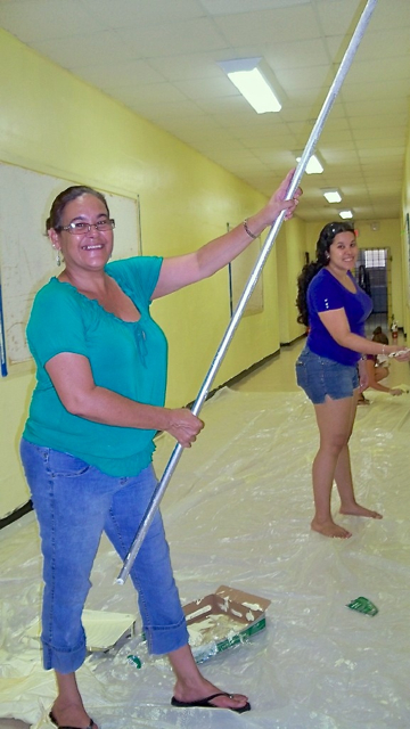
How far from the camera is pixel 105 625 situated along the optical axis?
2094 mm

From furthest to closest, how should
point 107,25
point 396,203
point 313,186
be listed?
point 396,203
point 313,186
point 107,25

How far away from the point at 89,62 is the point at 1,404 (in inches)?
81.2

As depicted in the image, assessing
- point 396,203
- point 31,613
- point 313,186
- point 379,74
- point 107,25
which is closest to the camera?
point 31,613

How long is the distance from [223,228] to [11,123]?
430 centimetres

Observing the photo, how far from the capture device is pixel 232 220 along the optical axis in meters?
7.86

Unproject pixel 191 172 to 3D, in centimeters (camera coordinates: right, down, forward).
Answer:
(-13, -185, 631)

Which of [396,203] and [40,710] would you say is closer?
[40,710]

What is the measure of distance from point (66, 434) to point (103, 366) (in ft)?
0.58

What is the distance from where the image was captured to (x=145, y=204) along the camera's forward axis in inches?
197

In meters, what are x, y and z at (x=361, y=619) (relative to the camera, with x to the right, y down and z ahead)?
(0.51, 0.83, 2.12)

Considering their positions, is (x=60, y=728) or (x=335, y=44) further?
(x=335, y=44)

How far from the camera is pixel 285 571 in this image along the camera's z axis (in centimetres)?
250

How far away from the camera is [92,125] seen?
4203mm

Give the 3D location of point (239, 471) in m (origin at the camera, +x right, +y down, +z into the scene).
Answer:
(0.20, 0.63, 3.85)

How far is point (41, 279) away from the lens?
11.5ft

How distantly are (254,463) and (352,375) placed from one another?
1433mm

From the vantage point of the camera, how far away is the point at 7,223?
318cm

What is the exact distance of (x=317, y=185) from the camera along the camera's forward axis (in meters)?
9.14

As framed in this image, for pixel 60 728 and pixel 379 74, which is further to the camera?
pixel 379 74

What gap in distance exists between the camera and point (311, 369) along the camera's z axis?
2693mm

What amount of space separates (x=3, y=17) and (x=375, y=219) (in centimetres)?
1196

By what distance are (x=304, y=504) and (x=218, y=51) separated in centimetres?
261
